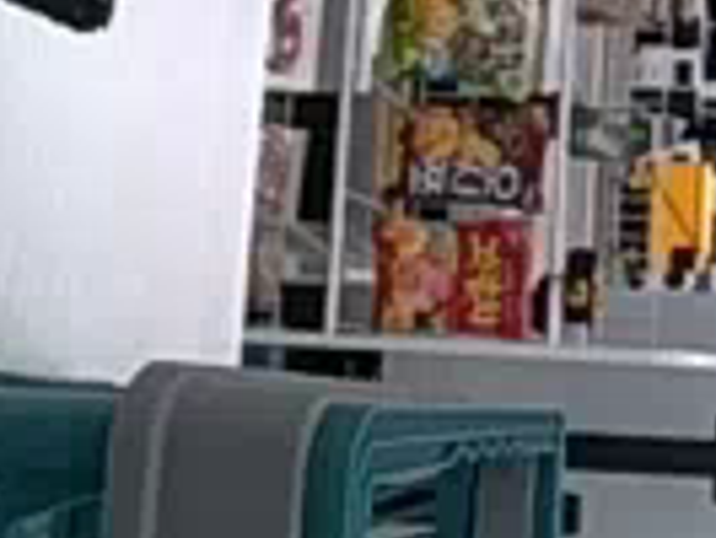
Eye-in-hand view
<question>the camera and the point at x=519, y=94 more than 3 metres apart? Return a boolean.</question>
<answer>false</answer>
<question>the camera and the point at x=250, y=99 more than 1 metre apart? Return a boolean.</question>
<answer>false</answer>
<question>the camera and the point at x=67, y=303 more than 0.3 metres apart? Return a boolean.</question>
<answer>true</answer>
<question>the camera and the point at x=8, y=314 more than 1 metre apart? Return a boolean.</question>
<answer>false</answer>
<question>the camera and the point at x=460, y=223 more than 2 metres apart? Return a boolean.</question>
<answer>false</answer>
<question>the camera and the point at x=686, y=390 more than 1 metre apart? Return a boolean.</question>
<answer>true</answer>
